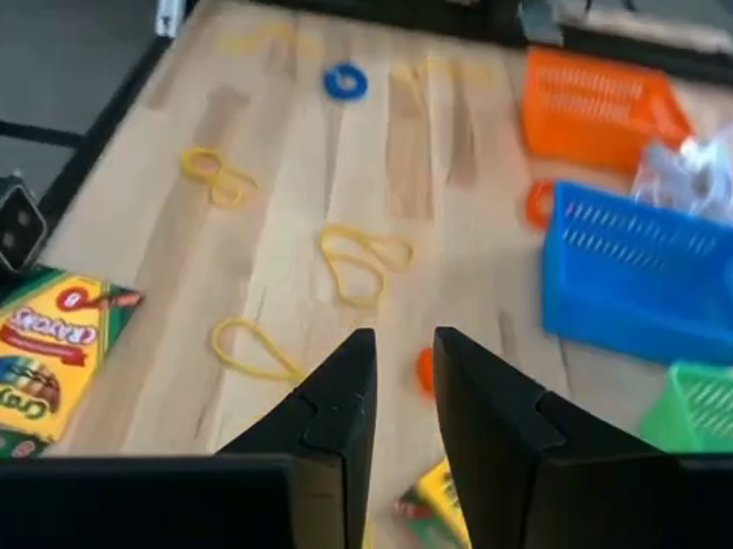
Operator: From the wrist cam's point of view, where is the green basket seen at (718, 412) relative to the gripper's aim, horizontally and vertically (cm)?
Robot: 20.6 centimetres right / 13.3 centimetres down
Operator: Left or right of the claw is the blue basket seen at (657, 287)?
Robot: Right
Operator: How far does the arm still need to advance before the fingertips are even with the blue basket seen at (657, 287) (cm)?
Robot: 27.5 centimetres
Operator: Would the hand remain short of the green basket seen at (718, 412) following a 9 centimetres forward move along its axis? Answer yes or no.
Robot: Yes
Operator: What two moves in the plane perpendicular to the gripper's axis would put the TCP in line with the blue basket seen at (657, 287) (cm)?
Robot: 22.1 centimetres right / 9.5 centimetres down
